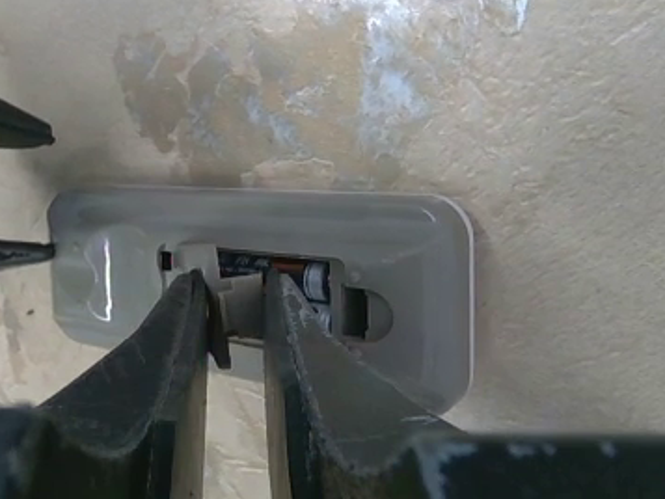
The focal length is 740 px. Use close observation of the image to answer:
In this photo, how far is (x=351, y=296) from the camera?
16.5cm

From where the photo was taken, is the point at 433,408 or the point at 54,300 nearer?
the point at 433,408

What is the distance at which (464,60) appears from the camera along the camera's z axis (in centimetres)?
16.5

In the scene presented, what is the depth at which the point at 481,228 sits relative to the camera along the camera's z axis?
171mm

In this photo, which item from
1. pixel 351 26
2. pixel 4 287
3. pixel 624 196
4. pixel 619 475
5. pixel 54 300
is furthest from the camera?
pixel 4 287

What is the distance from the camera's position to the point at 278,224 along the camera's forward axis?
173 mm

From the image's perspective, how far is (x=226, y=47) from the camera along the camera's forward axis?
19.4 cm

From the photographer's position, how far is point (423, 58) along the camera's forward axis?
6.67 inches

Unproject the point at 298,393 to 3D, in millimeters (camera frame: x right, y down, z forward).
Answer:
(-4, 17, 87)

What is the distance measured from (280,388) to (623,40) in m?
0.10

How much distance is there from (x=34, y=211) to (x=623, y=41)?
189mm

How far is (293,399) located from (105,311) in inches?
5.27

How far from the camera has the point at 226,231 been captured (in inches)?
7.13

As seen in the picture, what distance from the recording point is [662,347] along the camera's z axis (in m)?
0.16

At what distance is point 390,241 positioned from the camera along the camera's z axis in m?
0.16

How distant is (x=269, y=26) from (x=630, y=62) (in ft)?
0.28

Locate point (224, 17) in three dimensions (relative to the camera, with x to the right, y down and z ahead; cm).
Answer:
(-2.9, -6.3, 19.3)

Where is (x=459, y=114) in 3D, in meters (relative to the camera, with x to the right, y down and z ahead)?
(0.028, -0.031, 0.168)

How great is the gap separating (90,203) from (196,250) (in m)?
0.05

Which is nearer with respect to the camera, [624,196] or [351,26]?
[624,196]

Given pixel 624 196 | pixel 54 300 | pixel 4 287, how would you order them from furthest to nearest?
pixel 4 287, pixel 54 300, pixel 624 196

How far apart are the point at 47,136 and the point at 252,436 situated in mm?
108

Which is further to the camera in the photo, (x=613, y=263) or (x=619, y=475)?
(x=613, y=263)
